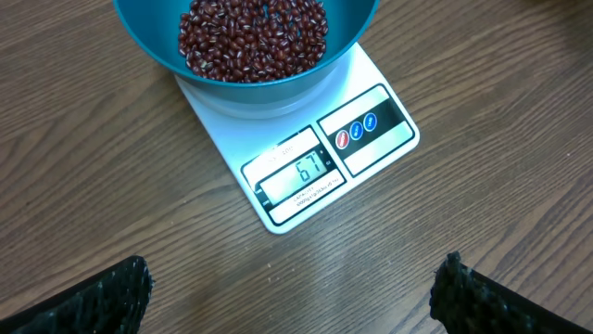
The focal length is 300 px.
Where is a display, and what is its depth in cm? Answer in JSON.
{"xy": [306, 170], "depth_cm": 24.1}
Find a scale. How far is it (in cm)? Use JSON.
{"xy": [303, 145], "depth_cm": 24.3}
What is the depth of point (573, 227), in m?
0.26
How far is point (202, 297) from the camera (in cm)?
23.3
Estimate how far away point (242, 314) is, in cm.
23.2
